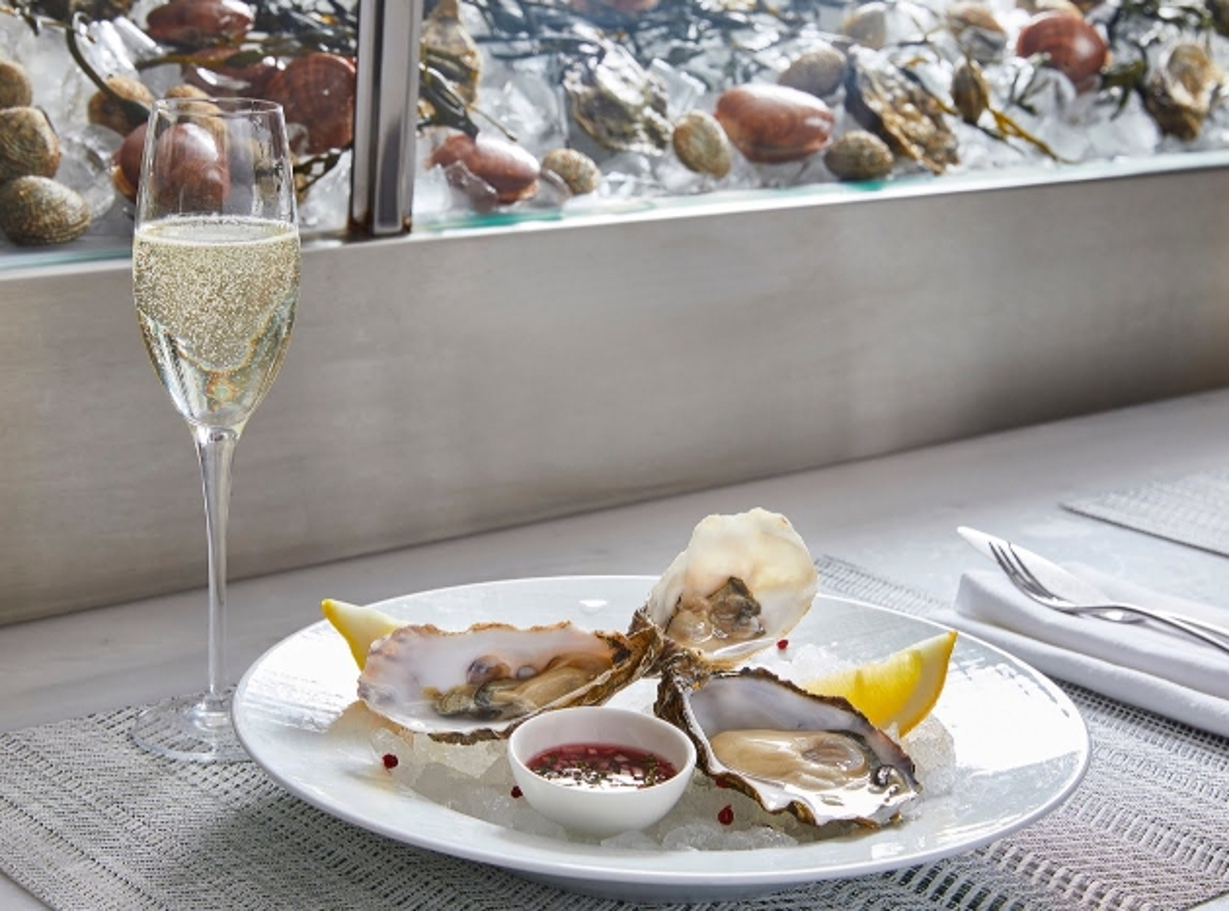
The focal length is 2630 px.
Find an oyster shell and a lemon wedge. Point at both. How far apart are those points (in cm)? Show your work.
Oyster shell: pixel (496, 673), depth ≈ 86.0 cm
Lemon wedge: pixel (894, 683), depth ≈ 87.8 cm
Difference across the image ≈ 13.2 cm
Depth difference = 87.8 − 86.0 = 1.8 cm
Distance = √(difference across the image² + depth difference²) = √(13.2² + 1.8²) = 13.3 cm
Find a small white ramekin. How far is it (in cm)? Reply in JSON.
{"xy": [601, 800], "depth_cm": 79.6}
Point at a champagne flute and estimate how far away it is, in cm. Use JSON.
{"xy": [215, 332], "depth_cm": 90.9}
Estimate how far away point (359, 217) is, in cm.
119.7
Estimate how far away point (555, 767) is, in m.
0.818
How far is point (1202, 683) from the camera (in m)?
0.997
